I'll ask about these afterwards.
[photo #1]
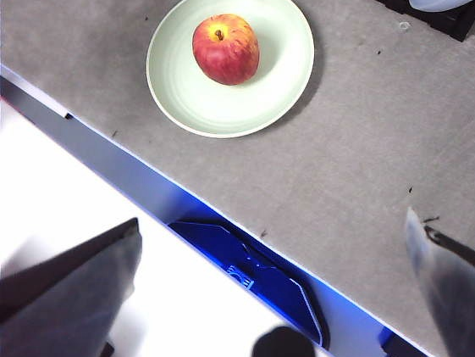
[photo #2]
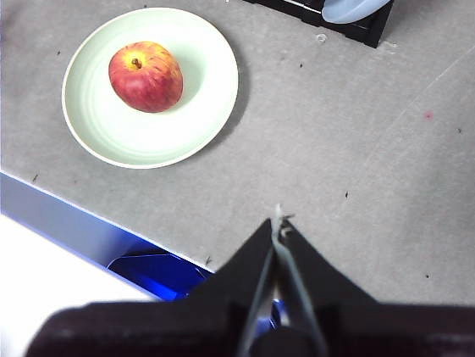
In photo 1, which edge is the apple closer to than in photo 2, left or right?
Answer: Right
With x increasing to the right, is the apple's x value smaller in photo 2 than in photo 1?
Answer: Yes
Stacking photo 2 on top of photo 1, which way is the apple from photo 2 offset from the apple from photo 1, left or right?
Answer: Left
